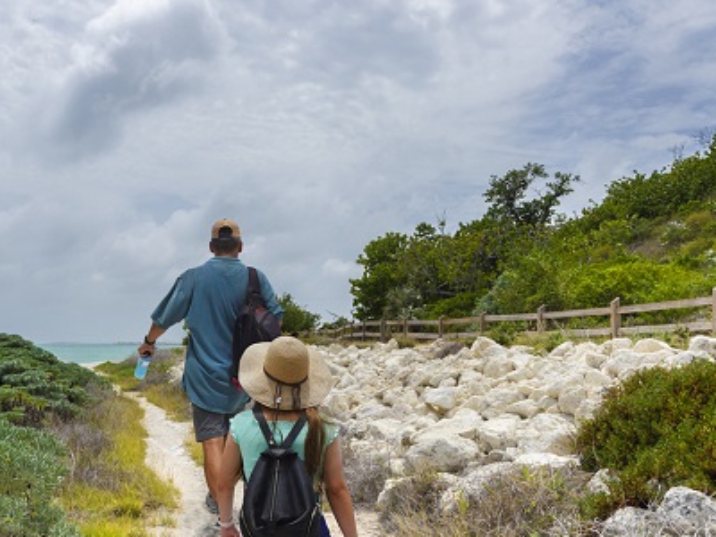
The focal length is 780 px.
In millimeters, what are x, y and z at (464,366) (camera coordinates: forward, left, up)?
(13659, -1603, -1683)

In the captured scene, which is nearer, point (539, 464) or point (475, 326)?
point (539, 464)

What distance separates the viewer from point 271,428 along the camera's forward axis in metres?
2.85

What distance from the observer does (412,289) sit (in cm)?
3492

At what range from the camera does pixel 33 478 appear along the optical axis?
2.95m

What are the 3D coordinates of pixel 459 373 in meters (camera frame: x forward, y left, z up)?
(12.96, -1.45, -1.71)

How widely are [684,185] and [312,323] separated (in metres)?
20.8

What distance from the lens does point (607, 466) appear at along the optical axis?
623cm

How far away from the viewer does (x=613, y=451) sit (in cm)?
636

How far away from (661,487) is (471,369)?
7.78 metres

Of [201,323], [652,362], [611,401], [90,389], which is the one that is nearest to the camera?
[201,323]

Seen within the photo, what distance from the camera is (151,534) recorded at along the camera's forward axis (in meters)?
6.49

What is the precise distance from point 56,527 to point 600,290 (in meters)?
25.3

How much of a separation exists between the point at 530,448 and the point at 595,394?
147cm

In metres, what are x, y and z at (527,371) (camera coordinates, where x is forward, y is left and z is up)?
(11.81, -2.21, -1.52)

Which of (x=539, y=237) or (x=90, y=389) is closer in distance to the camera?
(x=90, y=389)

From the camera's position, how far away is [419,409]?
11.1 meters

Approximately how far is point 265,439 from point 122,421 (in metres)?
11.2

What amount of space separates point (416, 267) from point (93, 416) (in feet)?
75.4

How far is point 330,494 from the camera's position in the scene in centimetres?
303

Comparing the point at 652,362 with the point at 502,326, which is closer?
the point at 652,362

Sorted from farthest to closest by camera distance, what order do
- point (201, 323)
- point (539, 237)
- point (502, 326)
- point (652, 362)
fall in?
1. point (539, 237)
2. point (502, 326)
3. point (652, 362)
4. point (201, 323)

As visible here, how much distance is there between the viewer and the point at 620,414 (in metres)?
6.88
